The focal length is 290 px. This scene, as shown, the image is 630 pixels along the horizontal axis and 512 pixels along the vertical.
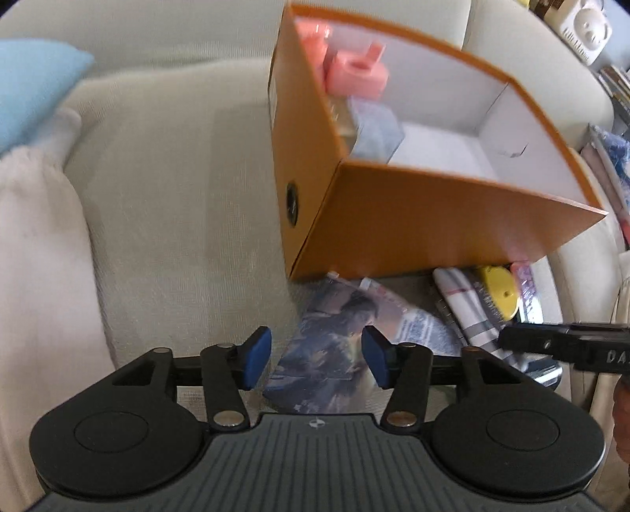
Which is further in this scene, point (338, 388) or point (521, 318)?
point (521, 318)

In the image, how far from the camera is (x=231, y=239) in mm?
218

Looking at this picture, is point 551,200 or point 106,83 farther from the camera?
point 106,83

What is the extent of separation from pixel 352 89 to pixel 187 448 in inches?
10.26

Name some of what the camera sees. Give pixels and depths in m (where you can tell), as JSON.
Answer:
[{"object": "beige sofa seat", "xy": [177, 196], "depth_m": 0.222}, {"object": "yellow round case", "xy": [496, 291], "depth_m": 0.232}, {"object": "dark photo-card box", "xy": [326, 338], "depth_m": 0.187}, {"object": "orange box", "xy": [433, 212], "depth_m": 0.148}, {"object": "white cloth", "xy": [35, 275]}, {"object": "blue cushion", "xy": [31, 79]}]

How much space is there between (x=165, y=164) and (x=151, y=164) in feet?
0.052

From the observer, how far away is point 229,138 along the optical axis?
26.1cm

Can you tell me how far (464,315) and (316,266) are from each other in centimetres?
12.9

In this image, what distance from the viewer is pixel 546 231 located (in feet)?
0.644

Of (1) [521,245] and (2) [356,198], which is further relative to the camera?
(1) [521,245]

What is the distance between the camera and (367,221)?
0.148 meters

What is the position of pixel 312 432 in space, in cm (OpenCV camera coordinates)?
(0.0, 3.7, 5.7)

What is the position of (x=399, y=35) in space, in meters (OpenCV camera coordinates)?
(0.081, -0.217, 0.202)

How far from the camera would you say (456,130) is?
32.0 centimetres

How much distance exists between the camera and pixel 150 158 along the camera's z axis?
233 millimetres

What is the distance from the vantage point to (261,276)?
0.211 metres

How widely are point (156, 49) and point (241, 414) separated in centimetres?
45.0

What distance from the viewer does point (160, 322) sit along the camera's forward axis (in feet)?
0.591
